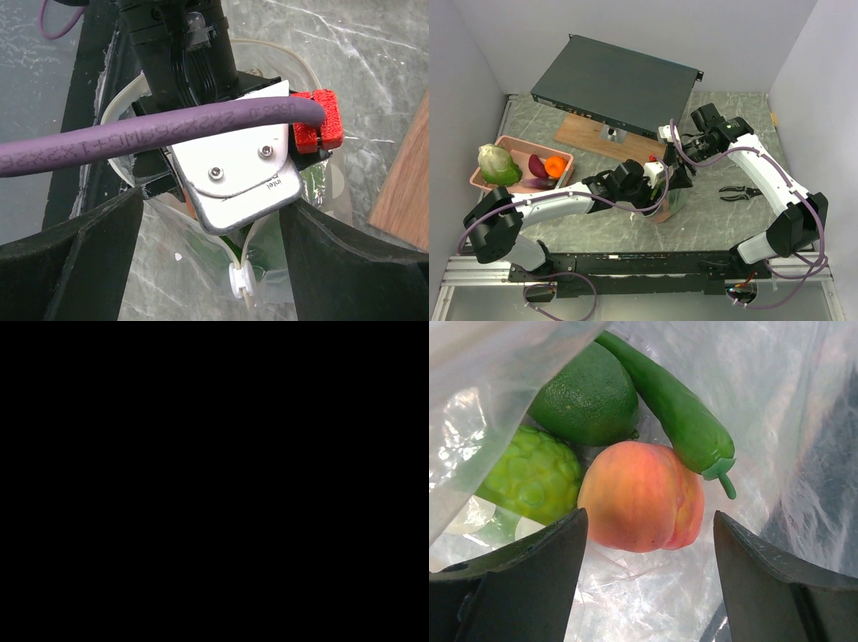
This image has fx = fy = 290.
**Is distance camera to the dark-green fruit seen at (587, 397) smaller than 12 cm? Reply YES or NO.**
NO

**Is distance camera to the bumpy green fruit seen at (532, 475) smaller than 9 cm? Reply YES or NO.**
NO

**Is distance camera to the spot at pixel (649, 383) smaller than 9 cm? Reply YES or NO.**
NO

**Is distance camera to the spot at pixel (563, 607) smaller than 8.4 cm? Reply YES or NO.**
NO

**Is distance camera to the green chilli seen at (681, 421) smaller than 8 cm? Reply YES or NO.**
NO

**Is distance camera to the peach seen at (640, 499) smaller than 20 cm? Reply YES or NO.**
YES

**The spot at pixel (677, 488) or the spot at pixel (683, 565): which one is nearer the camera?**
The spot at pixel (677, 488)

